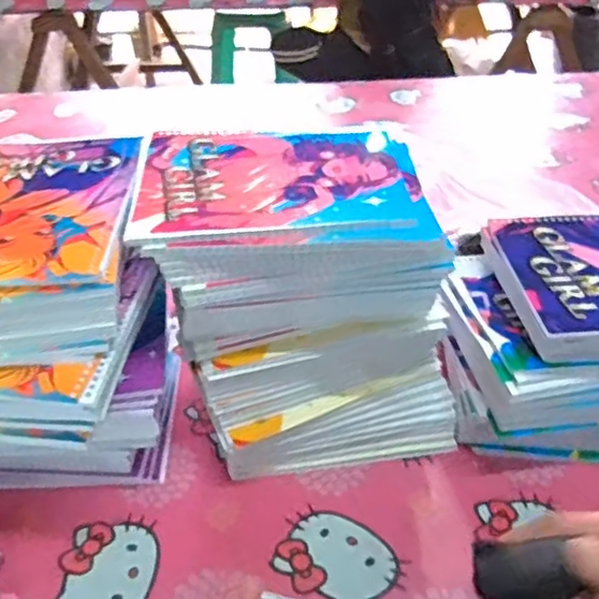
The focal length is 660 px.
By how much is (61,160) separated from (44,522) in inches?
11.46

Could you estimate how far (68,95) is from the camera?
49.13 inches

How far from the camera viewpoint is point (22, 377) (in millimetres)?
428

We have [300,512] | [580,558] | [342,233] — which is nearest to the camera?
[580,558]

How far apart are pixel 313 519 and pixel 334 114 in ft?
2.676

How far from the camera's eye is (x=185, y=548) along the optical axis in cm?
52.9

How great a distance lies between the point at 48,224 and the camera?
44.9 cm

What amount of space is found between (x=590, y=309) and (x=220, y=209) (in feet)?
0.918

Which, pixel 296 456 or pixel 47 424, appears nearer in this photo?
pixel 47 424

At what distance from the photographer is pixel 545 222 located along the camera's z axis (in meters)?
0.576

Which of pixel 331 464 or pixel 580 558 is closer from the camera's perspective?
pixel 580 558

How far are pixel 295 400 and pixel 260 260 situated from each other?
0.145 meters

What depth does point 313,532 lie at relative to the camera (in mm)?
538

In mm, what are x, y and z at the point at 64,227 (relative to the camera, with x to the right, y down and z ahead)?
(-161, -50, 446)

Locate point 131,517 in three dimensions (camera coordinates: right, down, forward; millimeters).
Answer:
(-135, 173, 547)

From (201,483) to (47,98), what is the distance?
0.947 m

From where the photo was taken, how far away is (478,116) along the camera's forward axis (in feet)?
3.854

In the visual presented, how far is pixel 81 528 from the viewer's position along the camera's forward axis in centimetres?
54.1

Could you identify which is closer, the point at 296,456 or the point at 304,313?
the point at 304,313

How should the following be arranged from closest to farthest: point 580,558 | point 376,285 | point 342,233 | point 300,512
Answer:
point 580,558
point 342,233
point 376,285
point 300,512

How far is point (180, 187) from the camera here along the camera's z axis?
19.14 inches

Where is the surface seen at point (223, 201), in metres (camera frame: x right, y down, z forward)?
(-0.055, -0.071, 0.469)

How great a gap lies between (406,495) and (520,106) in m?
0.868
